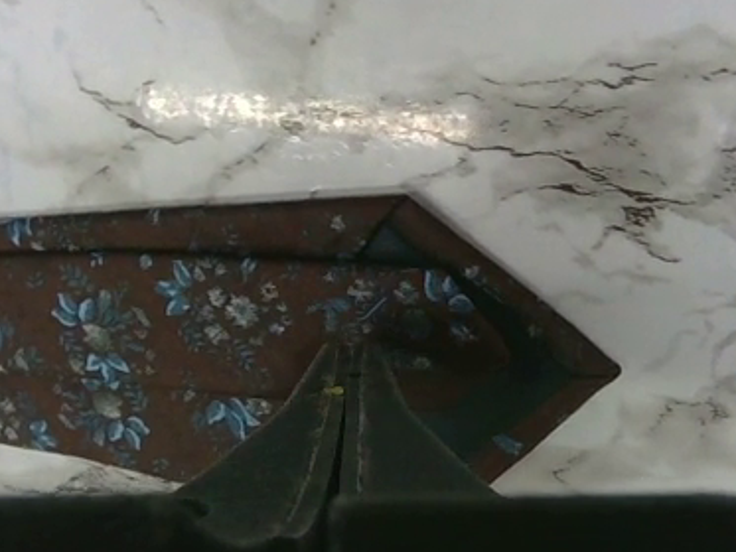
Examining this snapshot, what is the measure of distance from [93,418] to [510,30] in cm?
14.5

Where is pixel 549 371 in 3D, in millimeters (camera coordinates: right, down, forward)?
(37, 20, 158)

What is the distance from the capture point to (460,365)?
15.8cm

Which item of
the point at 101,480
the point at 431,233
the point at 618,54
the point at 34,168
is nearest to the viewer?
the point at 618,54

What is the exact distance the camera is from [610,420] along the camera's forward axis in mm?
166

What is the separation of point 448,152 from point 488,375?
0.05 m

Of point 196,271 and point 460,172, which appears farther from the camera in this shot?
point 196,271

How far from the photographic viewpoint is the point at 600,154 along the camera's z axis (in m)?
0.14

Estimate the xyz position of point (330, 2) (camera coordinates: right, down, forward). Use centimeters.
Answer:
(-0.7, -5.1, 14.4)

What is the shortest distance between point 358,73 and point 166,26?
1.65 inches

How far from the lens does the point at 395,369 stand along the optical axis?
16.2 cm

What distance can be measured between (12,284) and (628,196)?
147 millimetres

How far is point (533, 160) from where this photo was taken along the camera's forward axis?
14.5 centimetres

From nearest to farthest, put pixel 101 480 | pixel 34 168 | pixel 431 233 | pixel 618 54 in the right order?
pixel 618 54
pixel 431 233
pixel 34 168
pixel 101 480

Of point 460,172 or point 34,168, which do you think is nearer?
point 460,172

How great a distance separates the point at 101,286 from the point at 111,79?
48 millimetres

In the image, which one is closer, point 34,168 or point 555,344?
point 555,344

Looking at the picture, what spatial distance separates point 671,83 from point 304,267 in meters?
0.08

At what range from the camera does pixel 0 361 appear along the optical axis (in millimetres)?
207

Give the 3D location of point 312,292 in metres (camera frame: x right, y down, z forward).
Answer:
(-0.011, 0.003, 0.160)

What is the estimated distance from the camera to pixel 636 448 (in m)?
0.17

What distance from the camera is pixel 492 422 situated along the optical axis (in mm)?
167

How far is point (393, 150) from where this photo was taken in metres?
0.15
